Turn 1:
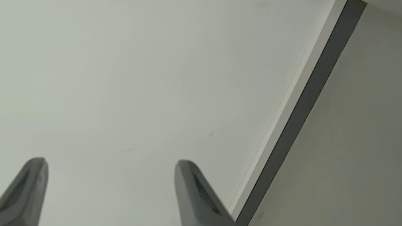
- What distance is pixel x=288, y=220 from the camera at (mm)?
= 789
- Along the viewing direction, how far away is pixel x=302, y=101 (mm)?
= 771
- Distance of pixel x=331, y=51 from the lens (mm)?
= 735
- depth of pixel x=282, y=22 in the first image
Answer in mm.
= 687
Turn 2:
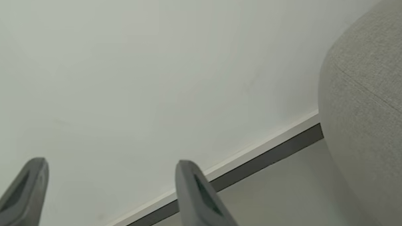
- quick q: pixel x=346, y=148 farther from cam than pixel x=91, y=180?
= No
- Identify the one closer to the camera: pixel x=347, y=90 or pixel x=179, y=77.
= pixel x=347, y=90
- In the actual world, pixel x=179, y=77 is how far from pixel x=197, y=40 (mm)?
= 76
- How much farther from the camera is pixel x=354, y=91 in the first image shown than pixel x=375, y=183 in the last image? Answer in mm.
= 344
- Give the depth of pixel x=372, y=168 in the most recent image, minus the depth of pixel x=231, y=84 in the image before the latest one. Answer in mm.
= -360
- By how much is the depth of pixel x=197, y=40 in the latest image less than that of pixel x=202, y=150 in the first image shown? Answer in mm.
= 130
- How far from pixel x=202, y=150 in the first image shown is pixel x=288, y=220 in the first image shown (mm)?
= 254
